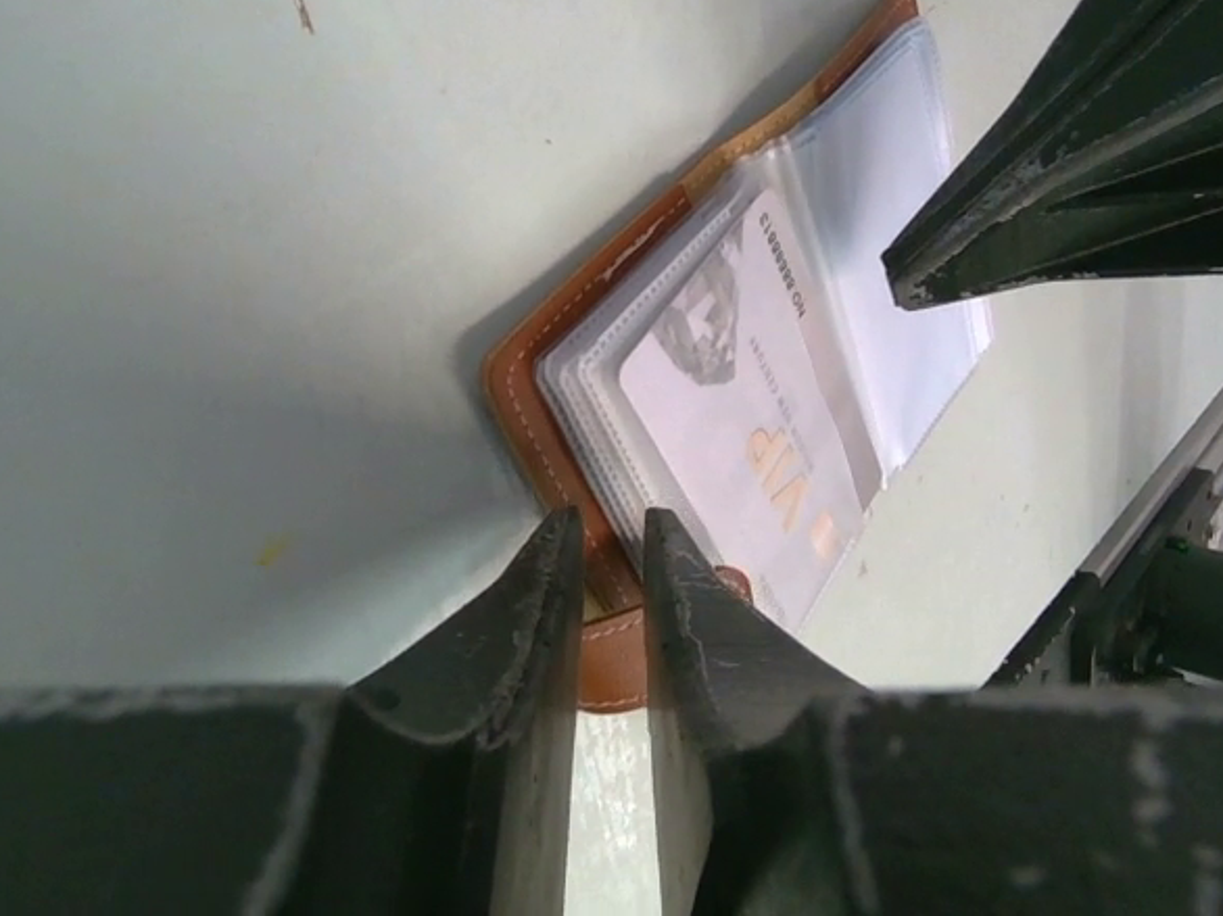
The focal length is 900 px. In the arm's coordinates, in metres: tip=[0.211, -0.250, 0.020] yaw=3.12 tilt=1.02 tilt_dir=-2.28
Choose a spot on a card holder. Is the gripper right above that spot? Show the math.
Card holder: at (612, 660)
Where the gripper would land: (549, 508)
Error right in the image: about 0.009 m
Error up in the image: about -0.030 m
Image right, in the arm's axes = (cos(yaw), sin(yaw)) = (cos(3.12), sin(3.12)) = (-1.000, 0.022)
Image up, in the arm's axes = (-sin(yaw), cos(yaw)) = (-0.022, -1.000)
Move = error right * image right + error up * image up = 0.009 * (-1.000, 0.022) + (-0.030) * (-0.022, -1.000) = (-0.008, 0.030) m
New position = tip + move = (0.211, -0.250) + (-0.008, 0.030) = (0.203, -0.220) m
Length of the move = sqrt((-0.008)^2 + 0.030^2) = 0.031 m
Lined up (within 0.02 m)? 0.031 >= 0.02, so no
